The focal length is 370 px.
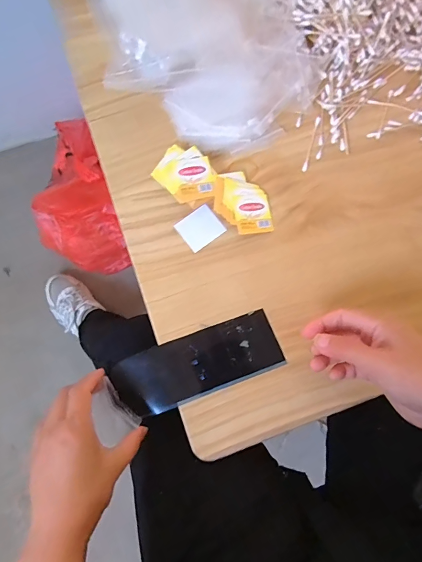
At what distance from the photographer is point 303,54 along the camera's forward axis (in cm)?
43.1

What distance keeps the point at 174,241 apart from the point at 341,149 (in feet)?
0.716

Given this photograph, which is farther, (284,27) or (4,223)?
(4,223)

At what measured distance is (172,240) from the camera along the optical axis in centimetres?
39.6

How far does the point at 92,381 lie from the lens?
344 millimetres

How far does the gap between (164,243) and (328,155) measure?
0.212 metres

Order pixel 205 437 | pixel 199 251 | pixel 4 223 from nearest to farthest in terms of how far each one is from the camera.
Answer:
1. pixel 205 437
2. pixel 199 251
3. pixel 4 223

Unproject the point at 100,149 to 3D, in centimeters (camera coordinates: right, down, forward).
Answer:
(-12.7, -15.1, 42.4)

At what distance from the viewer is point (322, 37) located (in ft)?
1.406

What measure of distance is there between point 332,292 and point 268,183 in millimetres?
139

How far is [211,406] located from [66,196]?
0.637m

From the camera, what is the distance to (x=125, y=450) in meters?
0.334

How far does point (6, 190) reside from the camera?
0.956 meters

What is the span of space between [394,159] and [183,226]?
254mm

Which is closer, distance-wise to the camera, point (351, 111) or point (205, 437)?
point (205, 437)

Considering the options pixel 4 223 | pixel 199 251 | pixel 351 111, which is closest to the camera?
pixel 199 251

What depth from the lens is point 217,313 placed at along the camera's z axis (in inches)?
14.85

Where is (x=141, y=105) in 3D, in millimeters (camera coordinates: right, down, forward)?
(-82, -208, 438)

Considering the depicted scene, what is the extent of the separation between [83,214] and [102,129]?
16.97 inches

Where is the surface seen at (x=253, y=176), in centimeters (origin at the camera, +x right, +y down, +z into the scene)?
(4.8, -11.8, 41.6)

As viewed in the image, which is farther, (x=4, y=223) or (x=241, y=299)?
(x=4, y=223)

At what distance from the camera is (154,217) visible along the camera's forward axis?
404mm

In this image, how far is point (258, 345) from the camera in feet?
1.220
